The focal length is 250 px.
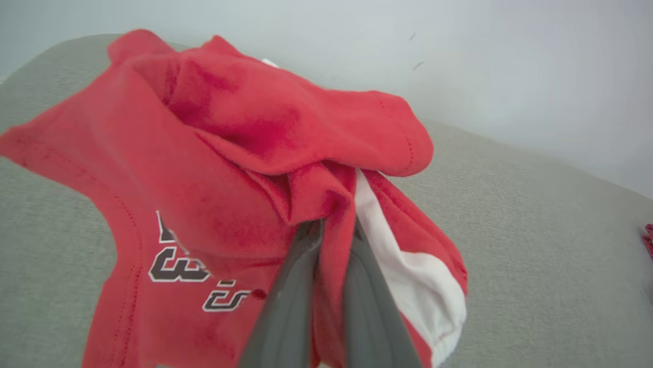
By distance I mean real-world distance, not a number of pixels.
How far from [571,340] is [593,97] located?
1.371ft

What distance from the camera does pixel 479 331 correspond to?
180mm

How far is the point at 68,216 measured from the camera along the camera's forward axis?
141 mm

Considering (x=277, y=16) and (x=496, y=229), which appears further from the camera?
(x=277, y=16)

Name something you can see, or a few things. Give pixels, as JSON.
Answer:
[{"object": "garment", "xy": [229, 153]}]

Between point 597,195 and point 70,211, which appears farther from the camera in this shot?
point 597,195

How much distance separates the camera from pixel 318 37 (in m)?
0.327

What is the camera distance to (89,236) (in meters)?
0.141

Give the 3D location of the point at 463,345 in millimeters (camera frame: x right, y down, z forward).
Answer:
(97, 107, 172)

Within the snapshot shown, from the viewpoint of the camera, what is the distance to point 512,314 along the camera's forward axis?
19.6 centimetres

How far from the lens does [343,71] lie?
1.199 feet

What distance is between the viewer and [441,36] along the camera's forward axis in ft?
1.060

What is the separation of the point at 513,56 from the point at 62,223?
51.7 centimetres

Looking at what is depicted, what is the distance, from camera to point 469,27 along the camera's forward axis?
0.313 m

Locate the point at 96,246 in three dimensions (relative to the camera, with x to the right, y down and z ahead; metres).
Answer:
(-0.136, 0.030, 0.141)

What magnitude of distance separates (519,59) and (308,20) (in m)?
0.304

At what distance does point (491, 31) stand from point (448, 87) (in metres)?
0.087

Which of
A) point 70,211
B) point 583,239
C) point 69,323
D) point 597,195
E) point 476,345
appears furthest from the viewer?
point 597,195
